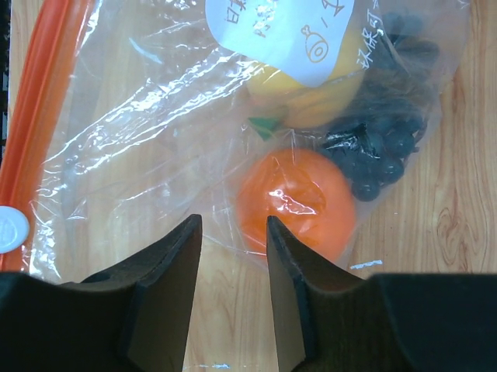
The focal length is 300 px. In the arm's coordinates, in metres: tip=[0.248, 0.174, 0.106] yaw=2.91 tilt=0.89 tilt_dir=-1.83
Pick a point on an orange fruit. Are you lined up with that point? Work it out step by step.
Orange fruit: pixel (293, 185)
Where the gripper would land if lowered vertically: (233, 214)
Gap right in the image ≈ 0.038 m
Gap up in the image ≈ 0.019 m
Image right, in the arm's axes = (cos(yaw), sin(yaw)) = (cos(2.91), sin(2.91)) = (-0.973, 0.230)
Image up, in the arm's axes = (-sin(yaw), cos(yaw)) = (-0.230, -0.973)
Move = gap right × image right + gap up × image up = 0.038 × (-0.973, 0.230) + 0.019 × (-0.230, -0.973) = (-0.041, -0.010) m
Goal = tip + move = (0.248, 0.174) + (-0.041, -0.010) = (0.207, 0.164) m
Distance to move = √((-0.041)² + (-0.010)²) = 0.042 m
Lined up (within 0.02 m)? 0.042 ≥ 0.02, so no
